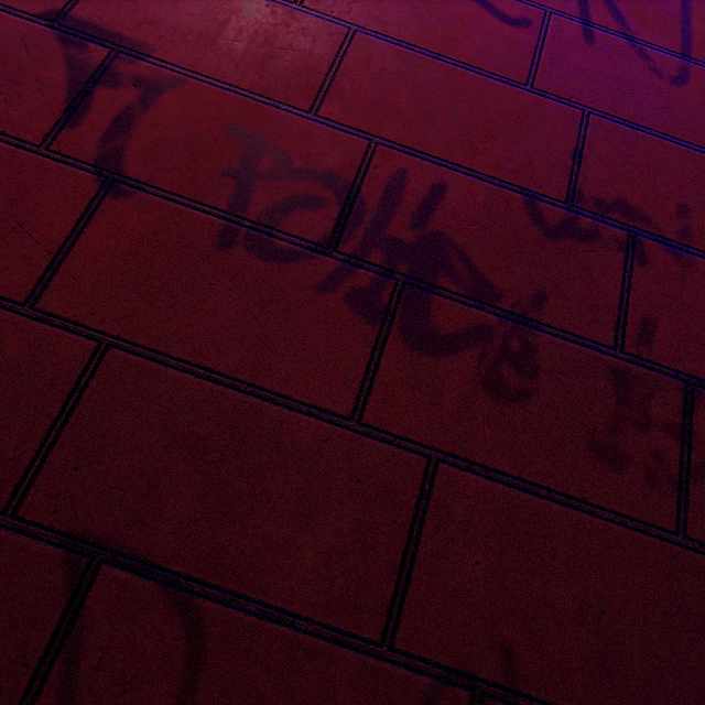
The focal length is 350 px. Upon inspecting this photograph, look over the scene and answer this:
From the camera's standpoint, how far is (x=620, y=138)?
1406mm

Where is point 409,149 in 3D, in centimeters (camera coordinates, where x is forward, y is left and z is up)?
(129, -21, 75)

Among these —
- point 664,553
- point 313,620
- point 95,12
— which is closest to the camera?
point 313,620

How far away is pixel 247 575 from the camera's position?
894 mm

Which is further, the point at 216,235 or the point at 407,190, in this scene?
the point at 407,190

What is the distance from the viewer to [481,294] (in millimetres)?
1165

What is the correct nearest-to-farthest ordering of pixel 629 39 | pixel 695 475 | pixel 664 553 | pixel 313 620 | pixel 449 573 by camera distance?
1. pixel 313 620
2. pixel 449 573
3. pixel 664 553
4. pixel 695 475
5. pixel 629 39

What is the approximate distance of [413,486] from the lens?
99cm

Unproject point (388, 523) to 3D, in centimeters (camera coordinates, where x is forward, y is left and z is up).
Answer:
(96, -10, -46)

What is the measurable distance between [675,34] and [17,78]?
2704 millimetres

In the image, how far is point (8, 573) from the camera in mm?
849

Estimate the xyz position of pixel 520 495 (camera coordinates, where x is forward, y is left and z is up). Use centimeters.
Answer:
(101, -48, -41)

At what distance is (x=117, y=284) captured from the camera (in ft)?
3.47

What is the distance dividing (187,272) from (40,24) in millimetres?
1154

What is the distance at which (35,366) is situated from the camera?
98 centimetres

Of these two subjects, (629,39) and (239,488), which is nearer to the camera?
(239,488)

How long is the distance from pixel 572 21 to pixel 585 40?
0.11m

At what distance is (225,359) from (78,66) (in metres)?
1.22

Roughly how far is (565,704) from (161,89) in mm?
2223

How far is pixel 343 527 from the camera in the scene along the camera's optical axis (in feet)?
3.10

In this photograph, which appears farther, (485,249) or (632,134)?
(632,134)

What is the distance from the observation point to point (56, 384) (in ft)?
3.18

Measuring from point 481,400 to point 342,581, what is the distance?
0.63 m
